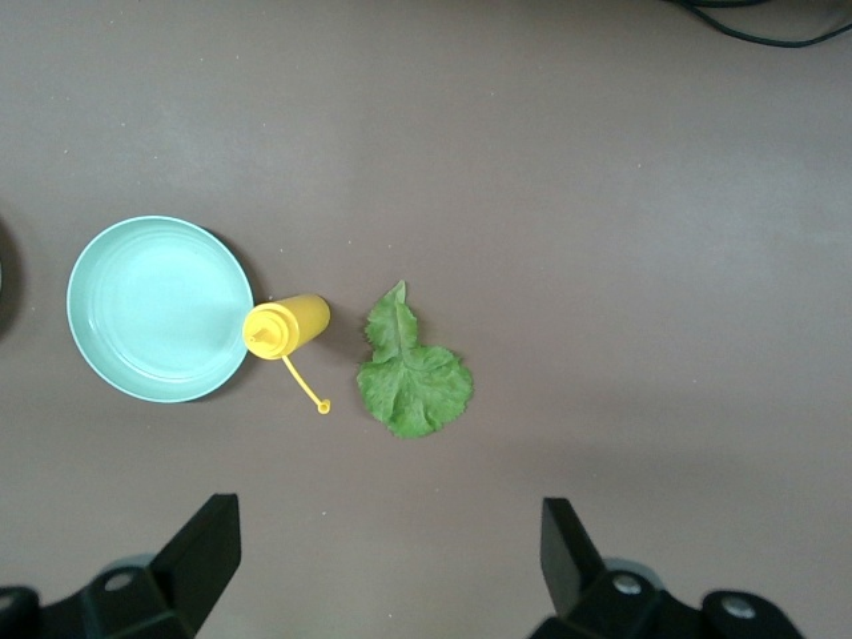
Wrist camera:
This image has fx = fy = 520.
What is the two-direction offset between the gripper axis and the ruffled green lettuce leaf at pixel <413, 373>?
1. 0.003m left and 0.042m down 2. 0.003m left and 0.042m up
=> 1
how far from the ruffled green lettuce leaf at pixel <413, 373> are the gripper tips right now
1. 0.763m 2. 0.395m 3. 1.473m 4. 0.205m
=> 2
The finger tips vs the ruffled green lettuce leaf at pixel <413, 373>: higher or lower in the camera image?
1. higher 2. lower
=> 2
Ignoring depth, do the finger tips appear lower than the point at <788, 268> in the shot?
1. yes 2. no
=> 1
